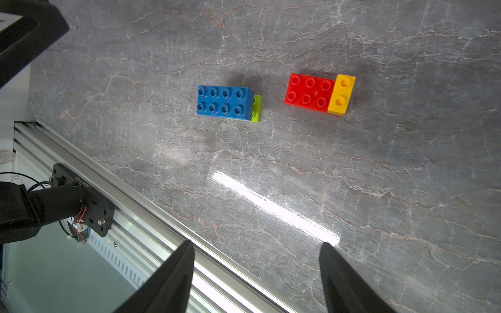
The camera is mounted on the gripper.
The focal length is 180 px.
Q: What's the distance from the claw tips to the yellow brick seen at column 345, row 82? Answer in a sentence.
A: The distance separating the yellow brick seen at column 345, row 82 from the fingertips is 5.9 inches.
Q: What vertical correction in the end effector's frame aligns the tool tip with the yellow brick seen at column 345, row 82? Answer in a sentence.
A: The gripper's vertical error to the yellow brick seen at column 345, row 82, expressed in its own frame, is 2.7 inches up.
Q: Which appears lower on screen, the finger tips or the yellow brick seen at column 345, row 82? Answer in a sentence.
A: The finger tips are lower in the shot.
